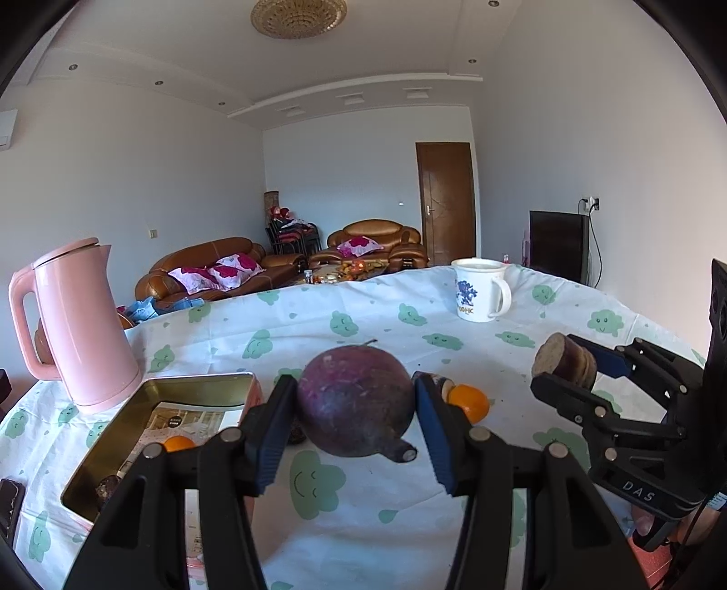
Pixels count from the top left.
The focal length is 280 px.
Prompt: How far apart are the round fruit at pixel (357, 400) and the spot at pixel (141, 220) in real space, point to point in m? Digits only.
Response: 3.04

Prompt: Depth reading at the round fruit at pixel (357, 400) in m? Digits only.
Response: 0.10

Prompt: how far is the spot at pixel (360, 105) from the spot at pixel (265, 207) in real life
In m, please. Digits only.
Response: 2.35

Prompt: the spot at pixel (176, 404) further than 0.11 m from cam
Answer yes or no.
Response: Yes.

